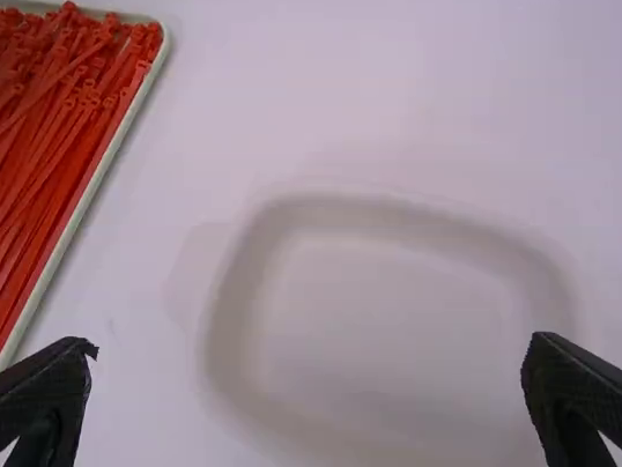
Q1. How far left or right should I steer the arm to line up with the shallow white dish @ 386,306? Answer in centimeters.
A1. right 4.6

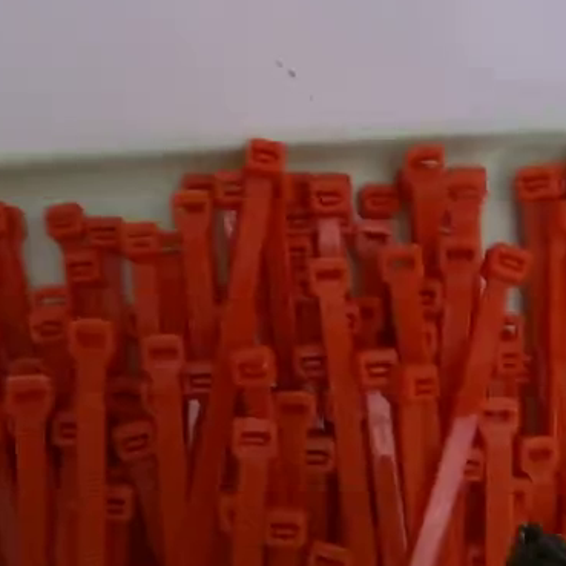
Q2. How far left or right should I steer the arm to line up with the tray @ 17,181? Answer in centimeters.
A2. left 4.9

